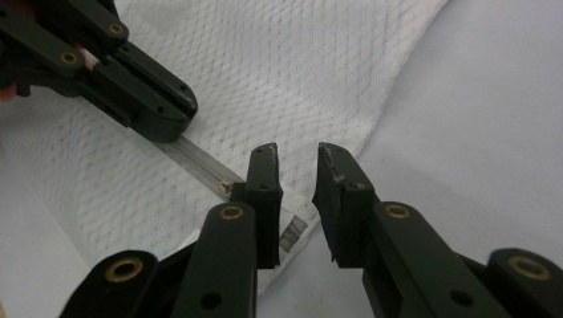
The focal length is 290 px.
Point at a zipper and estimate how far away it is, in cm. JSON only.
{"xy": [215, 175], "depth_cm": 14.7}
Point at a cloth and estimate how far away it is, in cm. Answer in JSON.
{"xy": [288, 65], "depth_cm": 16.0}
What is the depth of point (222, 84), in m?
0.174
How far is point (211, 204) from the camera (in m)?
0.134
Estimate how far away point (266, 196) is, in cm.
7.4
